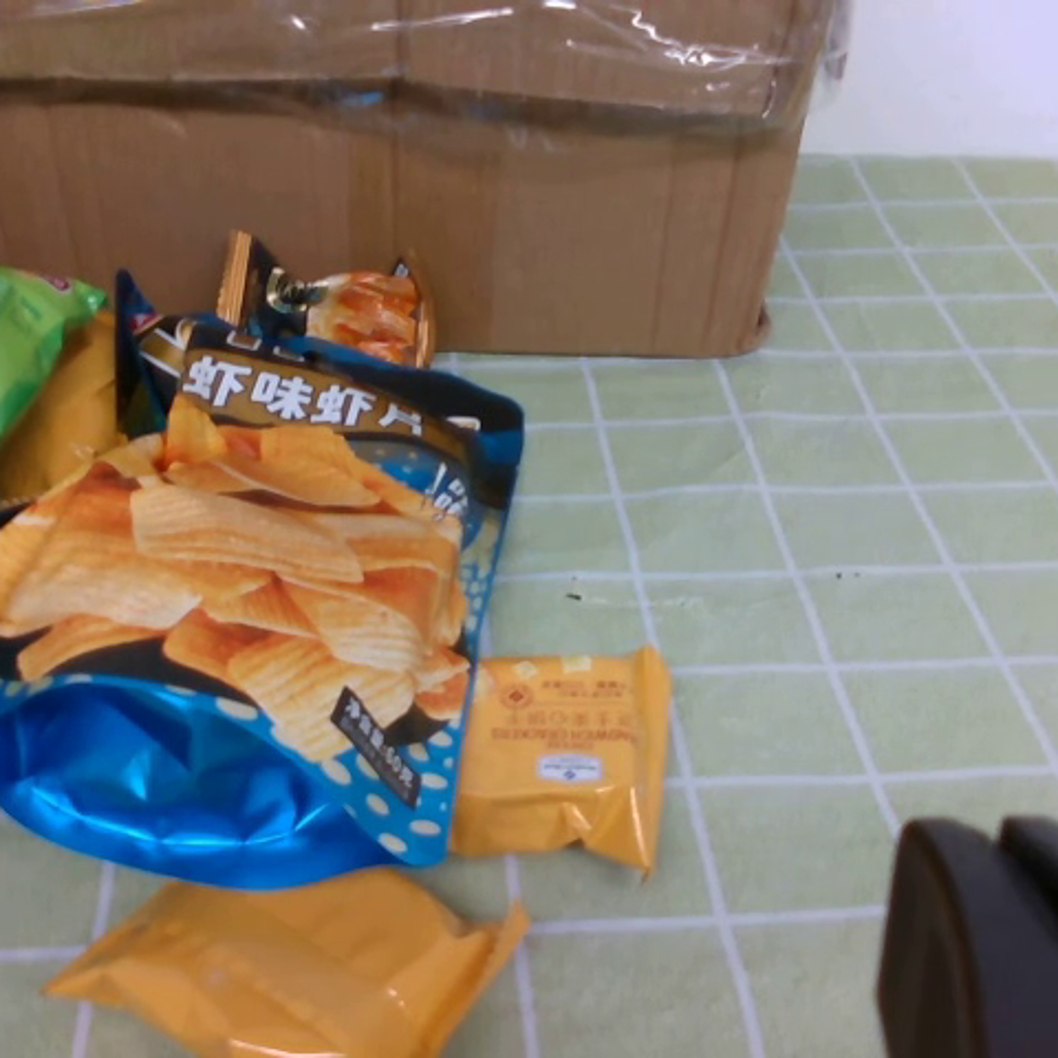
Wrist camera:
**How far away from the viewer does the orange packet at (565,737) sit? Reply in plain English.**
The camera sees the orange packet at (565,737) at a depth of 32.4 centimeters.

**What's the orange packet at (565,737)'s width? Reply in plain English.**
A gripper closing on the orange packet at (565,737) needs an opening of about 5.1 centimeters.

